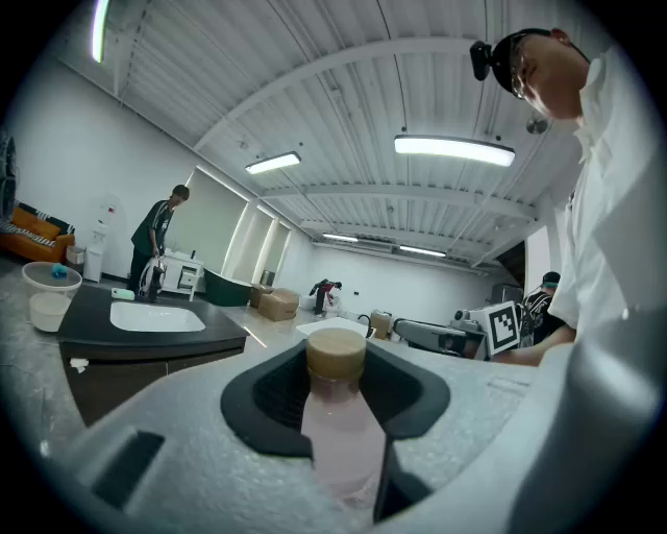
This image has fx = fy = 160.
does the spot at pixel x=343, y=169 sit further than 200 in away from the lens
nope
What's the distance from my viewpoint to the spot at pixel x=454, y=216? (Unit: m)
2.532 m.
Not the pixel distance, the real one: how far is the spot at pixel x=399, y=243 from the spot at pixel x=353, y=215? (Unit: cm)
About 186.8 cm, straight-line.
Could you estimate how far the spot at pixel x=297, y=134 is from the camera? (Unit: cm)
179.2 cm or so.
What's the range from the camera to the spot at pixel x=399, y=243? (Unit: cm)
It's about 472.3 cm away.
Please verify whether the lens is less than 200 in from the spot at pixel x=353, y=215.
yep
